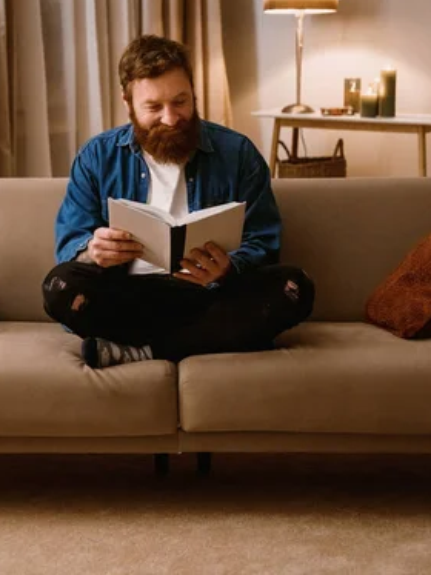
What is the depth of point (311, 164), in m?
4.61
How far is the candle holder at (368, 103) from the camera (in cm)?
445.3
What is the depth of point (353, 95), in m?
4.67
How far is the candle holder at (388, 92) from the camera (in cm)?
439.8
